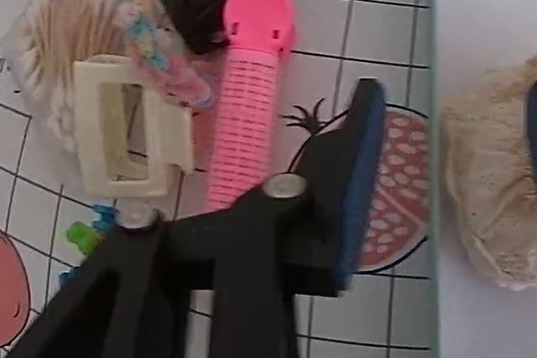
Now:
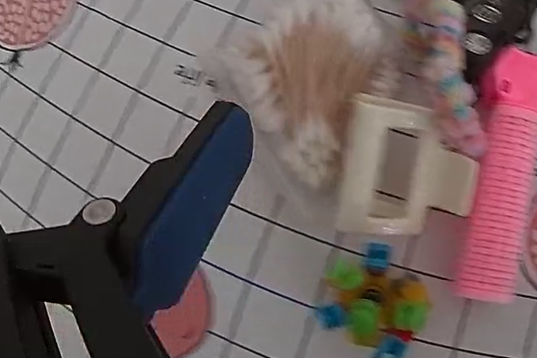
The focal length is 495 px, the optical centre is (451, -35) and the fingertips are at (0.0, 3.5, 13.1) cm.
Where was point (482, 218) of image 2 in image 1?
[217, 177]
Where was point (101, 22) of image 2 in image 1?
out of view
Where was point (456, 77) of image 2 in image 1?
[142, 22]
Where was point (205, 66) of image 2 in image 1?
[5, 52]
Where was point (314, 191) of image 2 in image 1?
[72, 158]
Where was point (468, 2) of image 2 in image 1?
out of view
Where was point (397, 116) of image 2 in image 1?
[103, 71]
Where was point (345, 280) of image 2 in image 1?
[77, 245]
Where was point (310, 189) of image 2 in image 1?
[70, 156]
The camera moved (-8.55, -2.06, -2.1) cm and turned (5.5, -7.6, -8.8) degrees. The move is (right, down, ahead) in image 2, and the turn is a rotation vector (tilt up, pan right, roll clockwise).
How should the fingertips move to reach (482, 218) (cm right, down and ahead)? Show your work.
Match in image 1: (217, 177)
Lens distortion: too large to triangulate
Depth: about 17.0 cm
Right of the camera: about 1.2 cm
Down from the camera: about 9.6 cm
Offset = (right, down, depth) - fingertips = (1.2, 9.6, 17.0) - (0.0, 3.5, 13.1) = (1.2, 6.1, 3.9) cm
Between the fingers? no
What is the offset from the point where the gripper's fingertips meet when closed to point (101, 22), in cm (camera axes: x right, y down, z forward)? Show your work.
Match in image 1: out of view, so can't triangulate
Depth: about 21.9 cm
Right of the camera: about -19.0 cm
Down from the camera: about 3.1 cm
Offset = (right, down, depth) - fingertips = (-19.0, 3.1, 21.9) - (0.0, 3.5, 13.1) = (-19.0, -0.4, 8.8) cm
Between the fingers? no
